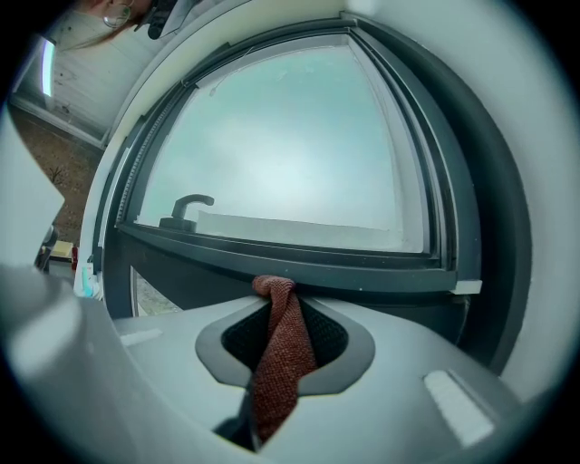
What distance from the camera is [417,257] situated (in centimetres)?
8.9

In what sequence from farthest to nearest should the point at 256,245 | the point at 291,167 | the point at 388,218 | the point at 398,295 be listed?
1. the point at 291,167
2. the point at 388,218
3. the point at 256,245
4. the point at 398,295

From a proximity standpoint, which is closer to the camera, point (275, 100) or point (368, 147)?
point (368, 147)

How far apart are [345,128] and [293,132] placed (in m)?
0.096

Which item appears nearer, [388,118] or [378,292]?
[378,292]

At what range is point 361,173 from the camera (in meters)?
0.184

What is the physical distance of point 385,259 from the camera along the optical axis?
0.098 m

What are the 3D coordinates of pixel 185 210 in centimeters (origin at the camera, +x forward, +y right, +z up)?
(23.7, -21.4, 3.3)

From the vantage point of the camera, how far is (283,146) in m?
0.228

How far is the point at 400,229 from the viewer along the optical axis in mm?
152

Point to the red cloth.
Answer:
(279, 354)

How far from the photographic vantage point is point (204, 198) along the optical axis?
0.616 feet

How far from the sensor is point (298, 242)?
18.9 centimetres

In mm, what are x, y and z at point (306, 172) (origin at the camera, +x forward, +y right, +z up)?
(206, 24, 86)

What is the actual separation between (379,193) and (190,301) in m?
0.291

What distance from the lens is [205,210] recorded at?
24.8 centimetres

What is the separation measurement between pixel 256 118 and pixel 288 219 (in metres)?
0.261

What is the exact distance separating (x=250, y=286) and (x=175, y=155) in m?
0.514
